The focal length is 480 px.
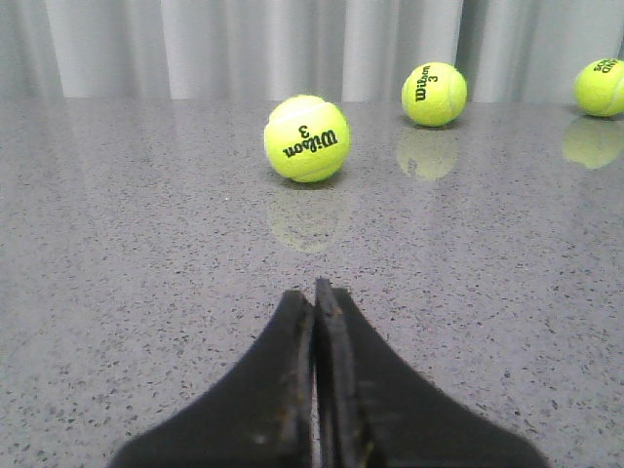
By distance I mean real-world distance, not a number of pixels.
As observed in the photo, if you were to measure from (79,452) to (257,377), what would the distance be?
0.13 metres

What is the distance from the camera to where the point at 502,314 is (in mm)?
238

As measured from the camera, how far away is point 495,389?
0.641 feet

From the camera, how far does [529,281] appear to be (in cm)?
26.4

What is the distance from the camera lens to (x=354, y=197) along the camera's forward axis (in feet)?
1.19

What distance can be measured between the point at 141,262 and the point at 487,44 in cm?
53.5

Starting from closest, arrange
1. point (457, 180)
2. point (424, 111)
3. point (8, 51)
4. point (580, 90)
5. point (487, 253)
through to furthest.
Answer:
point (487, 253)
point (457, 180)
point (424, 111)
point (580, 90)
point (8, 51)

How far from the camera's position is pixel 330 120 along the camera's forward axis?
0.36 metres

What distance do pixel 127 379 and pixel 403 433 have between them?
0.549ft

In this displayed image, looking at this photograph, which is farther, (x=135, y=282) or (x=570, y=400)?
(x=135, y=282)

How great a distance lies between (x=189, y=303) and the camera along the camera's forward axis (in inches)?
9.61

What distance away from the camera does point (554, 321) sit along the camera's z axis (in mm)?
234

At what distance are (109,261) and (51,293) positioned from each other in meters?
0.04

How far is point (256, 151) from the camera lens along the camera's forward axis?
45.5 cm

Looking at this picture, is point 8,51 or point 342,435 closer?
point 342,435

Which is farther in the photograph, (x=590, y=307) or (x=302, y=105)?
(x=302, y=105)

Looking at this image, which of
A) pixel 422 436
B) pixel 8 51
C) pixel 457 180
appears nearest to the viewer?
pixel 422 436

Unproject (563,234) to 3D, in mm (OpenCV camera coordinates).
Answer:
(162, 14, 312)

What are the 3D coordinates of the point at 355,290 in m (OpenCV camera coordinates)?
(0.023, 0.041, 0.255)

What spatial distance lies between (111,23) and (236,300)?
520 mm

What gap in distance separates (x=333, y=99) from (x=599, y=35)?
0.35m

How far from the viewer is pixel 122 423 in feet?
0.59

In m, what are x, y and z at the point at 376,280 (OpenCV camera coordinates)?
(0.035, 0.037, 0.263)
